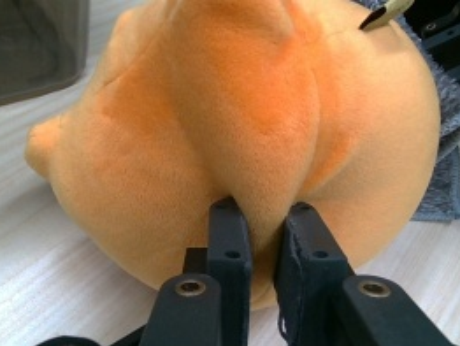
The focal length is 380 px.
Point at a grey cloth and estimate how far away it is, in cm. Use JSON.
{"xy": [441, 206], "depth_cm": 23.1}
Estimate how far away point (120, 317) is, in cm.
15.4
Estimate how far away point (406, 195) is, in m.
0.130
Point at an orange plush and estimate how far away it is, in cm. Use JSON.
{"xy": [253, 102], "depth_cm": 9.0}
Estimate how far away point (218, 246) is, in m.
0.083
